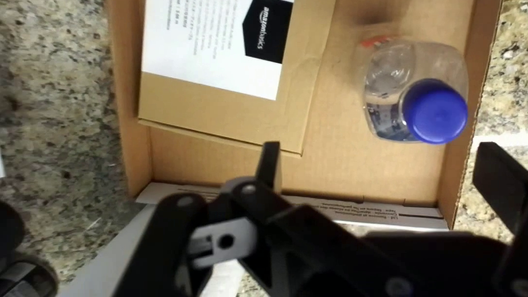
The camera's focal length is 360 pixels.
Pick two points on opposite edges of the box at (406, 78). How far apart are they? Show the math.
True size ≈ 15.3 cm
Edges: (322, 60), (479, 95)
Apparent size = sqrt((479 - 322)^2 + (95 - 60)^2) = 161 px
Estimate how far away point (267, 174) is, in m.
0.13
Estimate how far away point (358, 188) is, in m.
0.40
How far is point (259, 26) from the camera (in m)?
0.33
